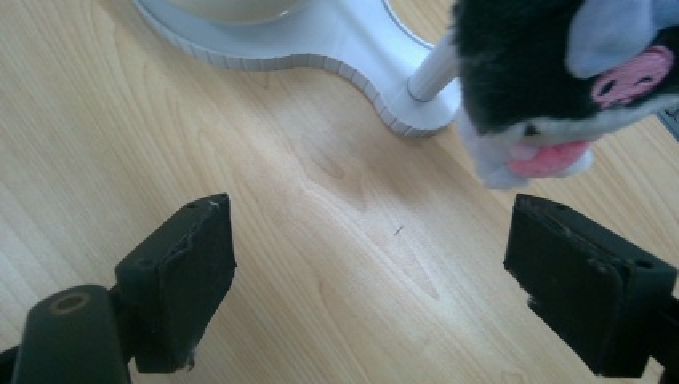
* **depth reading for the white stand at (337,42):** 21.9 cm.
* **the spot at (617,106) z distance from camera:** 10.4 cm.
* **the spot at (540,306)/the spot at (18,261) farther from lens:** The spot at (18,261).
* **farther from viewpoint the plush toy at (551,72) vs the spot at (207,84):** The spot at (207,84).
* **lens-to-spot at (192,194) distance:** 20.7 cm.
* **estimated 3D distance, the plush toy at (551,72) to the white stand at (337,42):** 14.6 cm.
